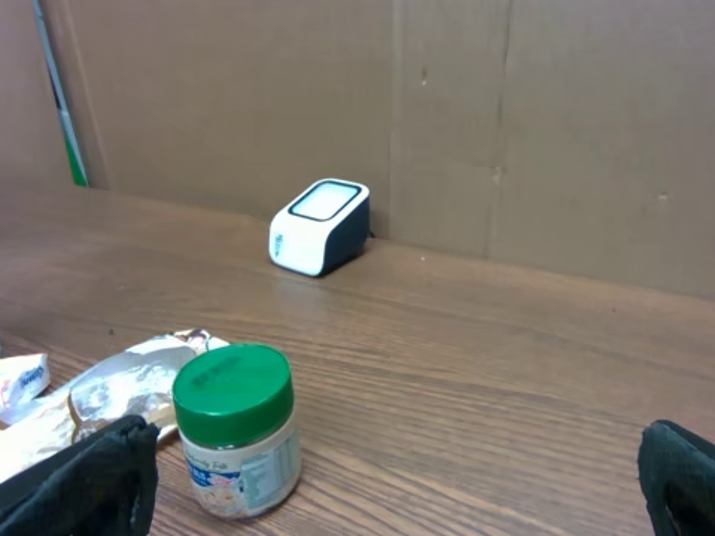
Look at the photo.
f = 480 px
(1) Is the tool center point of the end effector to the left of the green-lidded jar?
Solution: Nope
(2) i'm wondering: would 7 inches forward take the fingertips past the green-lidded jar?
Solution: Yep
